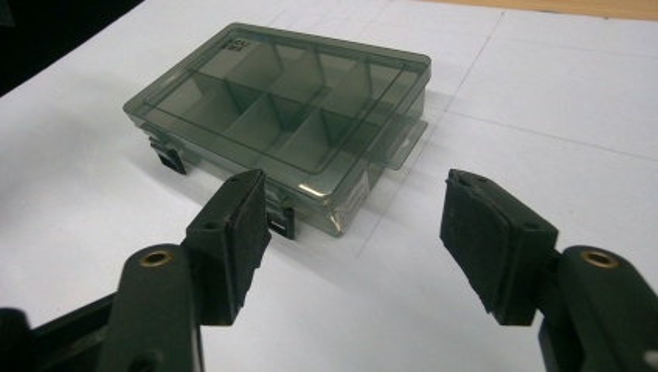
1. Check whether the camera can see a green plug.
No.
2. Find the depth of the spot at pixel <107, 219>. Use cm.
26.3 cm.
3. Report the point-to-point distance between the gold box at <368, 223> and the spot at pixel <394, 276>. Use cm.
No gold box in this image.
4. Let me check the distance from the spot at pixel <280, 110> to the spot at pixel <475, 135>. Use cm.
14.3 cm.
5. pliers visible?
No.
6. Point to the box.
<287, 101>
